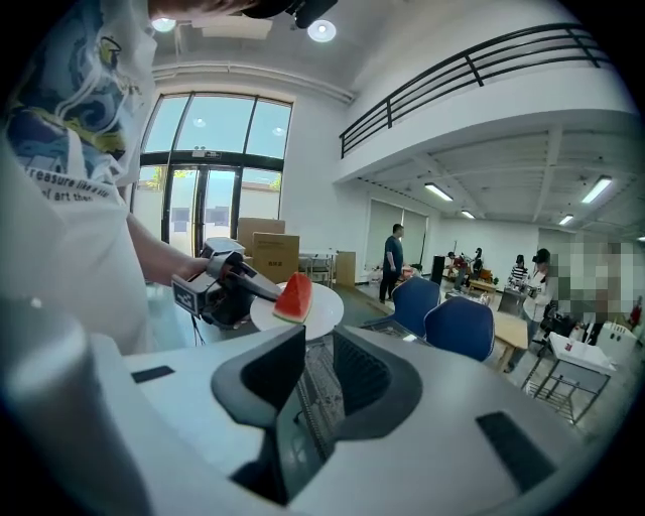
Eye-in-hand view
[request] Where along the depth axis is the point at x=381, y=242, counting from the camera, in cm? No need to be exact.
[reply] about 453 centimeters
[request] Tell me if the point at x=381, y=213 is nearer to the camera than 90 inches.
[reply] nope
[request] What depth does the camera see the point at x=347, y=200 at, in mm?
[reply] about 3775 millimeters
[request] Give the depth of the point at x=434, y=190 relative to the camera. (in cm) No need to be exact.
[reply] about 265 centimeters
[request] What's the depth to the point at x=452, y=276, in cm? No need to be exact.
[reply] about 502 centimeters
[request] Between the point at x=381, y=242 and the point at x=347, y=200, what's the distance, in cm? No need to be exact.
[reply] about 174 centimeters
